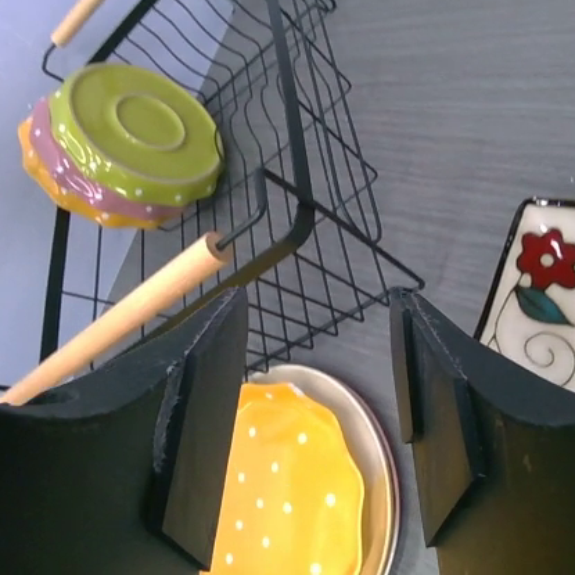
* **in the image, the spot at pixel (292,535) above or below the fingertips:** below
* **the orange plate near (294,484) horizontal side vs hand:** left
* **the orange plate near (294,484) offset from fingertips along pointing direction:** 1.7 in
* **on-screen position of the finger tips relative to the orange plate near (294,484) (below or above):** above
